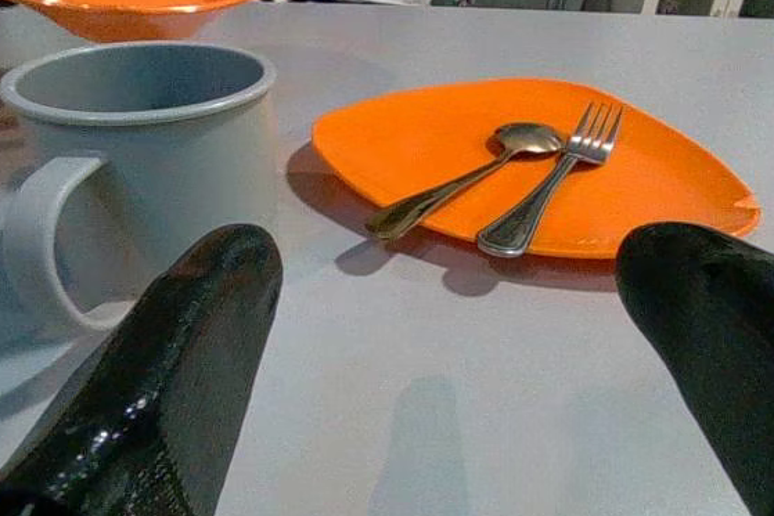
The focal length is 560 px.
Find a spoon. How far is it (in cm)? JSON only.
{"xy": [391, 222], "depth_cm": 22.0}
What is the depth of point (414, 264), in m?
0.232
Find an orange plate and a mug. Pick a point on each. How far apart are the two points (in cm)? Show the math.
Orange plate: pixel (400, 144), depth ≈ 32.1 cm
Mug: pixel (157, 123), depth ≈ 15.7 cm
Difference across the image ≈ 6.7 cm
Depth difference = 32.1 - 15.7 = 16.4 cm
Distance = √(difference across the image² + depth difference²) = √(6.7² + 16.4²) = 17.7 cm
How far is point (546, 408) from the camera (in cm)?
17.1
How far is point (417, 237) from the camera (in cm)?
25.0
